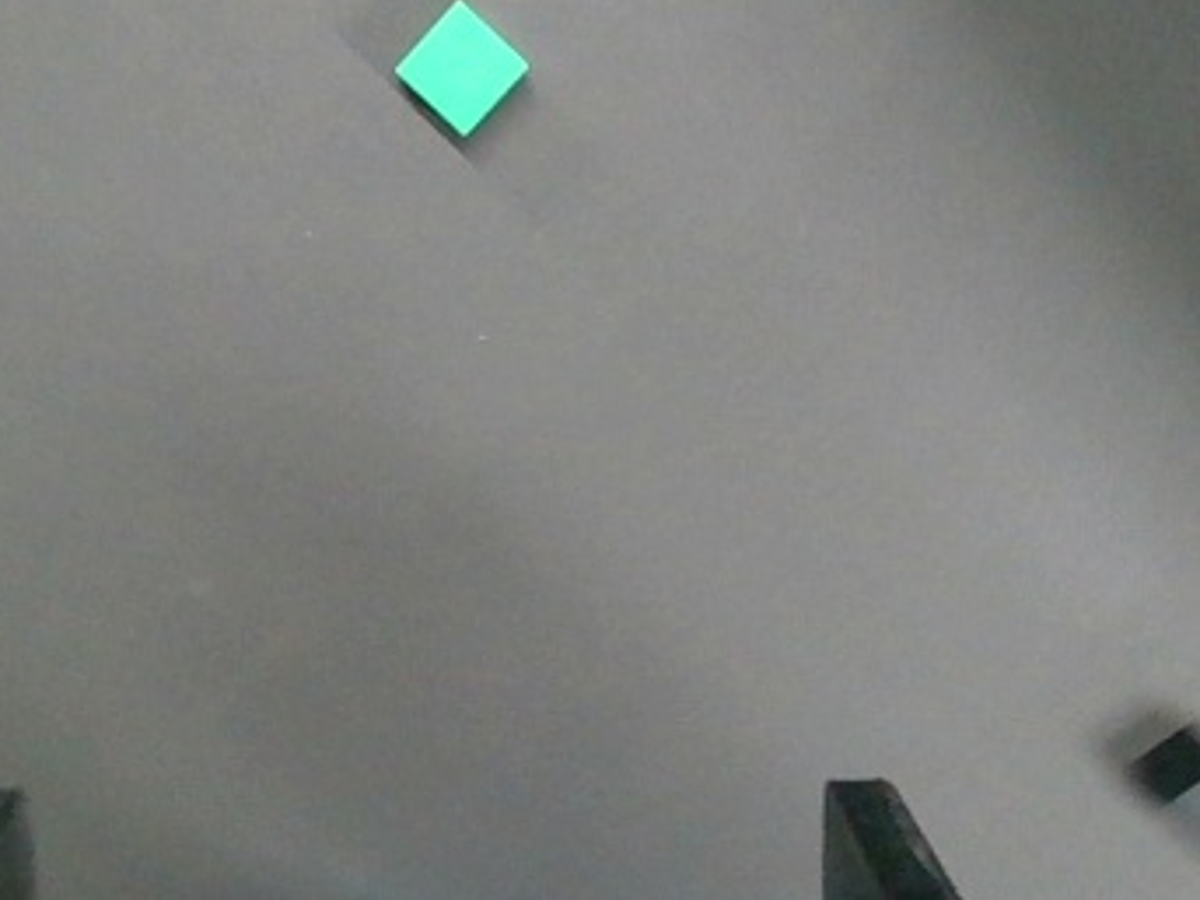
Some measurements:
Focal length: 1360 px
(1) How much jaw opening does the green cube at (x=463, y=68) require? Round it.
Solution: 4 cm
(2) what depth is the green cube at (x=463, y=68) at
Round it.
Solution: 52 cm
